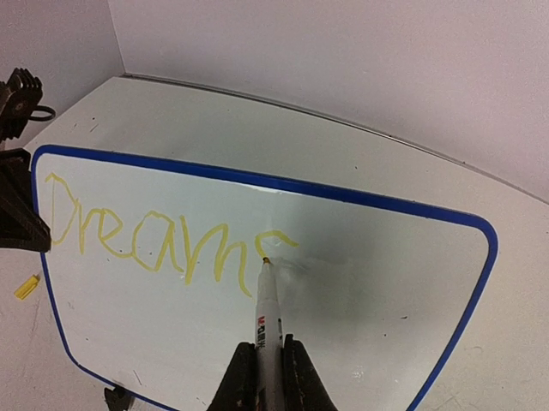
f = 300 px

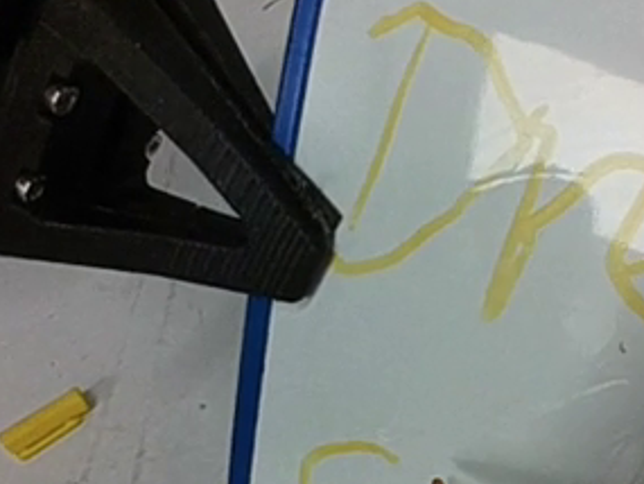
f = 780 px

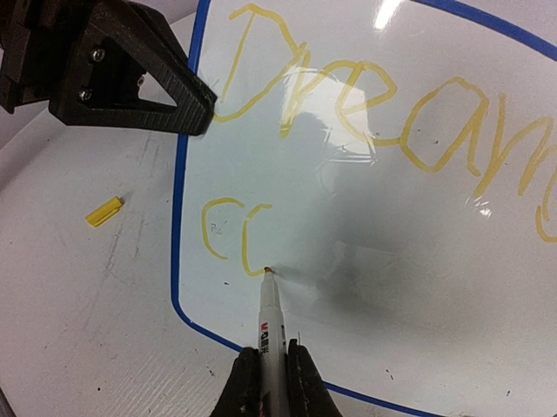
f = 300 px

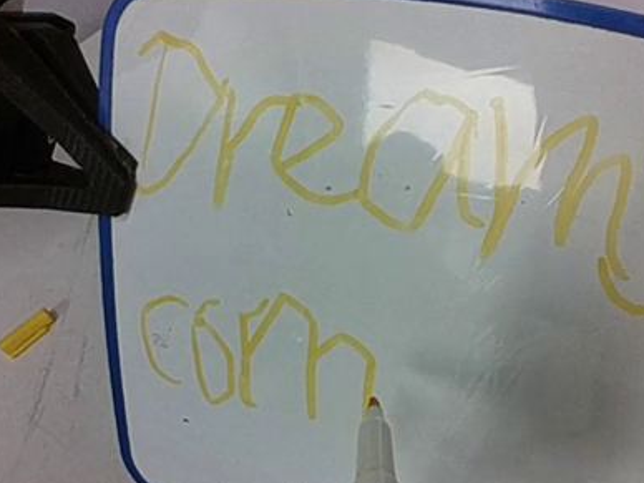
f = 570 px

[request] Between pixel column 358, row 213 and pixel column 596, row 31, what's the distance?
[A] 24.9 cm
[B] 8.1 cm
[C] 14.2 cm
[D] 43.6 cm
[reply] [B]
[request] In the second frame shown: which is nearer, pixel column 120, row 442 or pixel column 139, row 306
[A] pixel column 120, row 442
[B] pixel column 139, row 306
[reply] [A]
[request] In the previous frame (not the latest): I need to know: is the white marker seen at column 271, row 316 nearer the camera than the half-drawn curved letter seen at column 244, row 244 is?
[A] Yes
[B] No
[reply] [A]
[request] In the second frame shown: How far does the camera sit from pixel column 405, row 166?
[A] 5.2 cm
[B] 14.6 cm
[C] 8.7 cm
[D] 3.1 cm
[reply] [B]
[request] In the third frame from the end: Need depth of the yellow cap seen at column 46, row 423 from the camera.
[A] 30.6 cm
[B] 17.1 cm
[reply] [A]
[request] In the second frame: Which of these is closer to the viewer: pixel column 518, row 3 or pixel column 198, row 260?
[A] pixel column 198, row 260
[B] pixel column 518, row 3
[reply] [B]
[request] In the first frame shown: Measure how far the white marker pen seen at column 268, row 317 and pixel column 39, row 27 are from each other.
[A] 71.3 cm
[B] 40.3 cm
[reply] [A]
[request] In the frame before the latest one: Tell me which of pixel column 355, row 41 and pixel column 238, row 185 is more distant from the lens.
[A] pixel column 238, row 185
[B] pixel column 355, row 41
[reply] [A]
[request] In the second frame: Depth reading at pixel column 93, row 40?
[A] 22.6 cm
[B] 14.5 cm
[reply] [B]
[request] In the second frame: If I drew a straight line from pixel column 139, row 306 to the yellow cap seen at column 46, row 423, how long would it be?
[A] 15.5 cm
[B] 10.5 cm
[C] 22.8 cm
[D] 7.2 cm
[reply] [D]
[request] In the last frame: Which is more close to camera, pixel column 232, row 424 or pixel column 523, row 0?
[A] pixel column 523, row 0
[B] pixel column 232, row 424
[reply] [A]
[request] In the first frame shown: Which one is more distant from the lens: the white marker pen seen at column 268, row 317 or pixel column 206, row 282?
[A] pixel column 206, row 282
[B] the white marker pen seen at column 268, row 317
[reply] [A]
